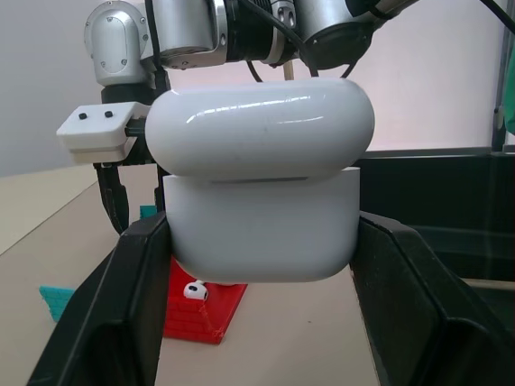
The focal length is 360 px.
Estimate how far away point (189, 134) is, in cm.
7.3
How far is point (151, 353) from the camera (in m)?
0.072
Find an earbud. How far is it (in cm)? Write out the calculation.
Position in the image: (195, 290)
Opposite edges: (184, 288), (207, 291)
Size in the image = √((207 − 184)² + (291 − 288)²) = 23 px
True size ≈ 1.6 cm
Distance = focal length × true size / size in the image = 360 × 1.6 / 23 = 25.0 cm
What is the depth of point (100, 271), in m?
0.070
